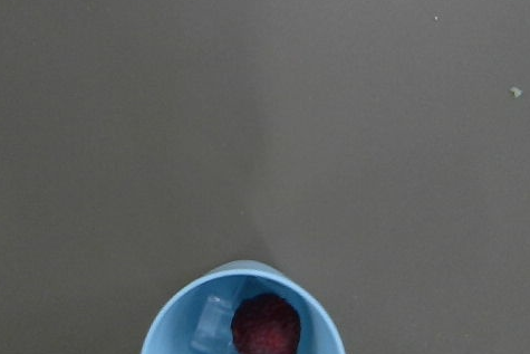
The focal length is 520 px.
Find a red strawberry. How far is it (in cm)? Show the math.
Pixel: (265, 329)
Edge pixels: (232, 331), (300, 331)
Span in the image = 300 - 232 = 68 px
Actual span ≈ 3.2 cm
Depth = focal length × actual span / span in the image = 520 × 3.2 / 68 = 24.5 cm
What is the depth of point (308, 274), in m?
0.272
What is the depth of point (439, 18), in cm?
28.9
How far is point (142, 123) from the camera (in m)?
0.285
